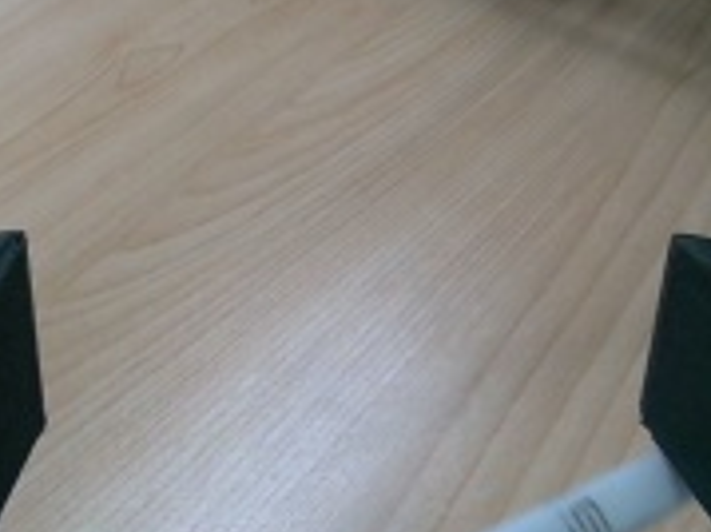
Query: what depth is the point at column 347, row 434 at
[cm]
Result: 20.9
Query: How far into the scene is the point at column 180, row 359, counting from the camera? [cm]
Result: 21.7
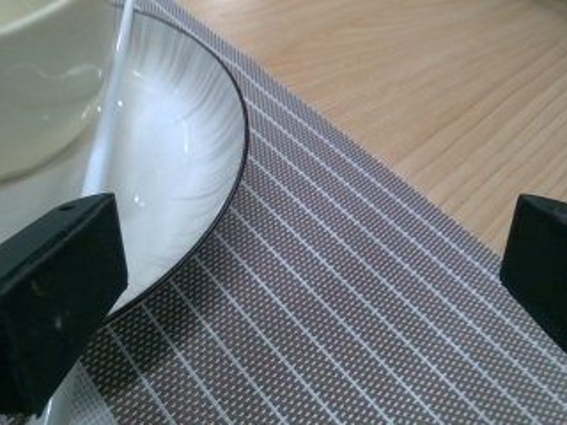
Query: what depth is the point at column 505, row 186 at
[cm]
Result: 19.3
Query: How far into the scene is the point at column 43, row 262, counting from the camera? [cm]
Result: 6.2
